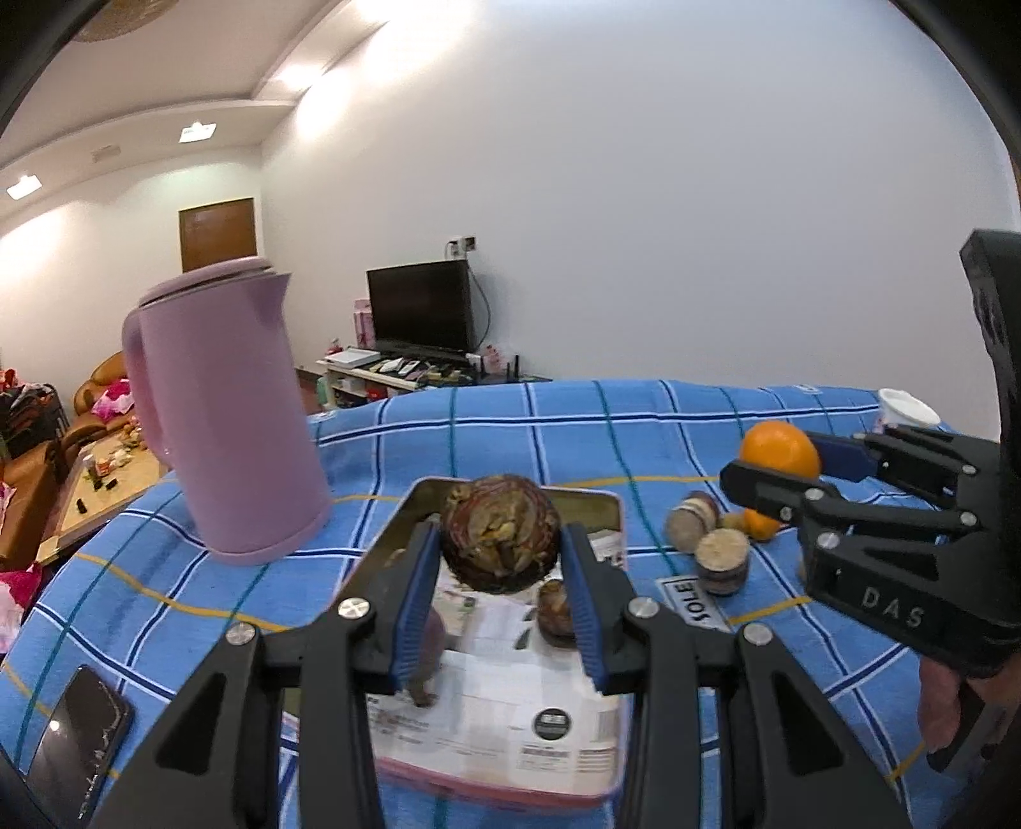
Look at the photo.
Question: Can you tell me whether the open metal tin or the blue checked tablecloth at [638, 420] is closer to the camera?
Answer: The open metal tin

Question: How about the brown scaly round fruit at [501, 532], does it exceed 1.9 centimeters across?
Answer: Yes

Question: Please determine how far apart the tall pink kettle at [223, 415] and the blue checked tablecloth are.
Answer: 36.8 centimeters

